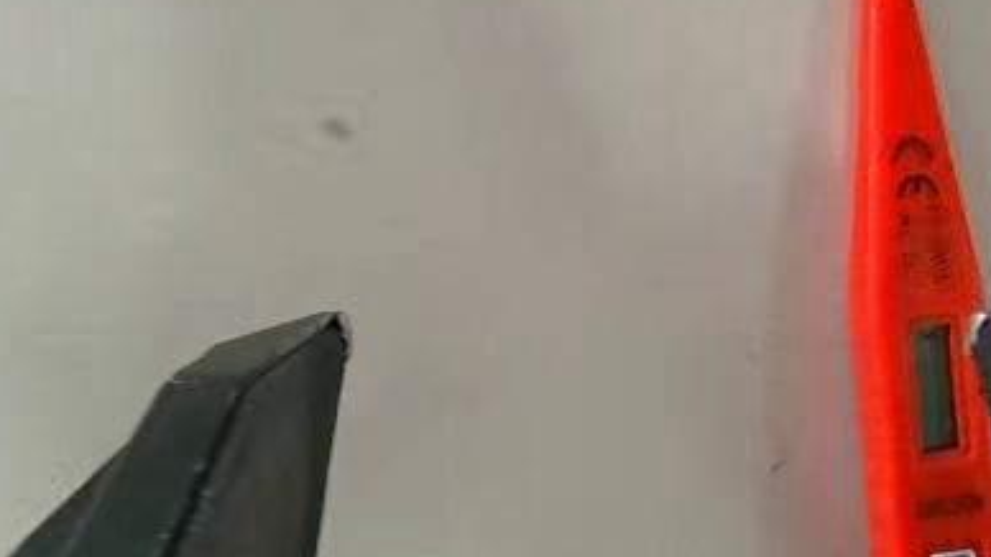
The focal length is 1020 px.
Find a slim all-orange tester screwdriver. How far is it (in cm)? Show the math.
Pixel: (915, 269)
Opposite edges: (849, 274), (976, 262)
Span in pixels = sqrt((976 - 849)**2 + (274 - 262)**2) = 128 px
Actual span ~ 1.6 cm
Depth = focal length * actual span / span in pixels = 1020 * 1.6 / 128 = 12.8 cm
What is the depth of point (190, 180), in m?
0.120
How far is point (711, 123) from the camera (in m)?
0.126
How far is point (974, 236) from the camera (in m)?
0.129
